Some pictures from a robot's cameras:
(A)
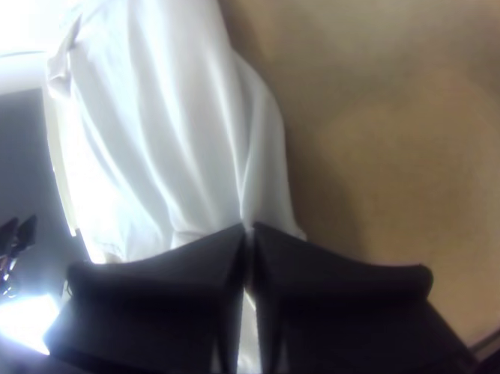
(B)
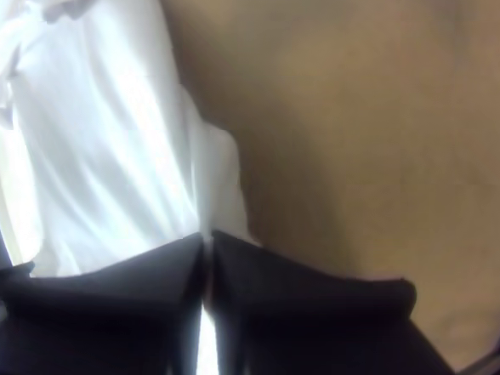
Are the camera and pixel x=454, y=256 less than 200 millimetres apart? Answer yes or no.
Yes
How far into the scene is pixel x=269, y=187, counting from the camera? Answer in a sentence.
The camera's distance to pixel x=269, y=187 comes out to 156 millimetres.
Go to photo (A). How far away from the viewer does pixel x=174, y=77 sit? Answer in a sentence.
Pixel x=174, y=77 appears at a camera distance of 147 millimetres.
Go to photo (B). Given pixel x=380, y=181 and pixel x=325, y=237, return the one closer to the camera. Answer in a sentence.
Between pixel x=380, y=181 and pixel x=325, y=237, the one more in the foreground is pixel x=380, y=181.
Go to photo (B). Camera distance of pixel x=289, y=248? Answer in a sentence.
The depth of pixel x=289, y=248 is 160 millimetres.
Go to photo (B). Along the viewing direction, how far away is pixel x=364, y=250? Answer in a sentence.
Measured from the camera, pixel x=364, y=250 is 137 millimetres away.
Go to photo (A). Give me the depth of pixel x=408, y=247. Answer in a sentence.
The camera sees pixel x=408, y=247 at a depth of 96 millimetres.
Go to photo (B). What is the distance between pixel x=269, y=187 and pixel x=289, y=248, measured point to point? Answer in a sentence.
The distance from pixel x=269, y=187 to pixel x=289, y=248 is 36 millimetres.
